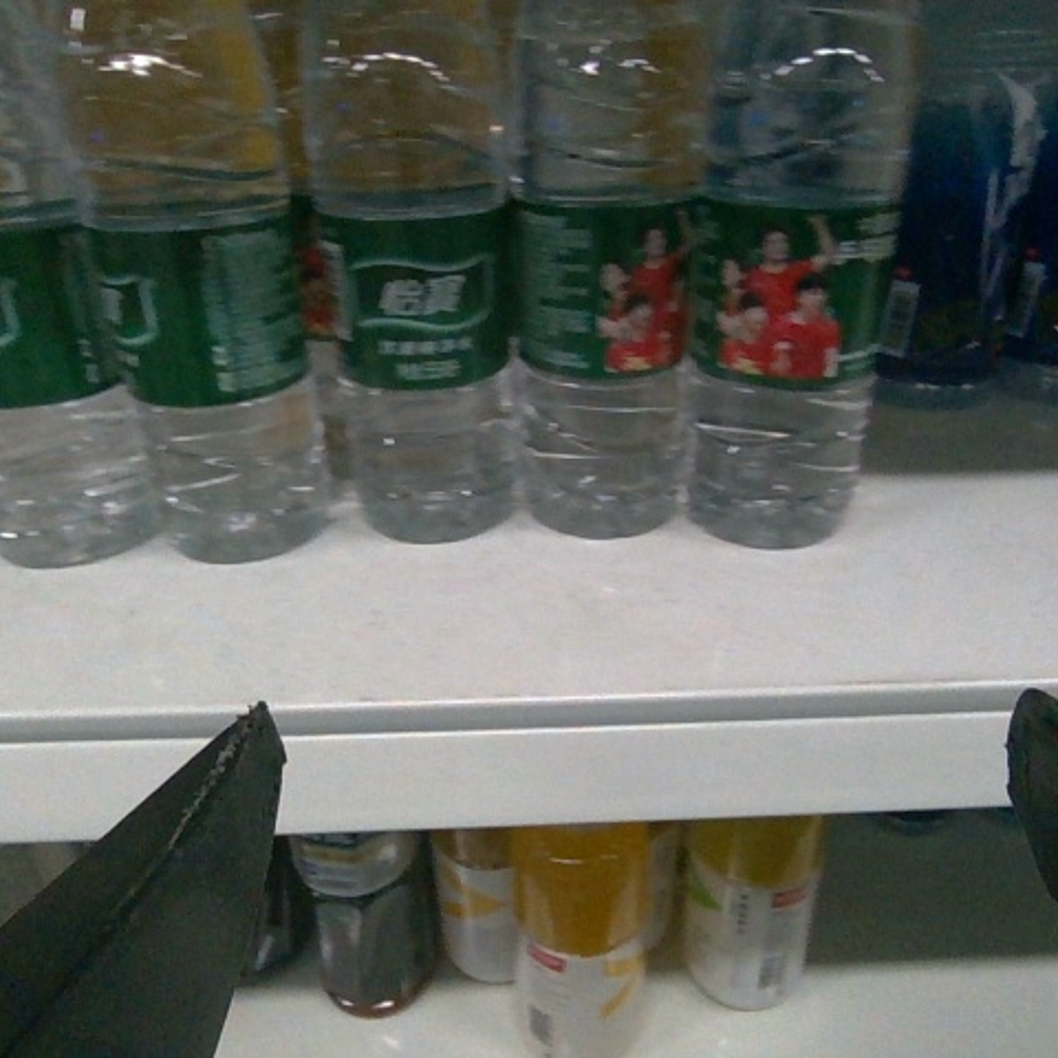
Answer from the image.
Prompt: What is the depth value of the green label at 600,265? Answer in a sentence.
Response: It's about 10.8 in away.

Prompt: Would the green label at 600,265 go between two walls 0.9 in apart?
Response: no

